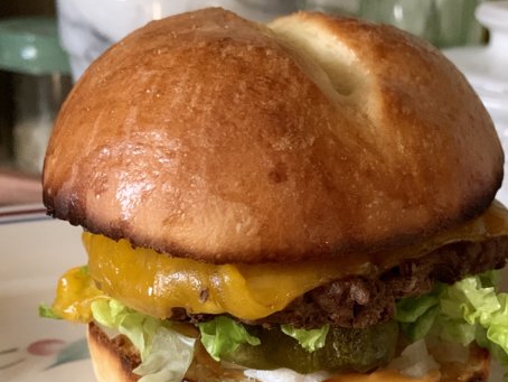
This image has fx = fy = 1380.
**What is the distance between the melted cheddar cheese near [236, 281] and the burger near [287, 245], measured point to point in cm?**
1.4

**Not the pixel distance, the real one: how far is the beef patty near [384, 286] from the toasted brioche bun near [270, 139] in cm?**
4.5

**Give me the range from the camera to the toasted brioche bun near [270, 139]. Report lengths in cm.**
30.4

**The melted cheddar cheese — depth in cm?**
30.7

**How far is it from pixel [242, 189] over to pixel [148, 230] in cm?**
2.4

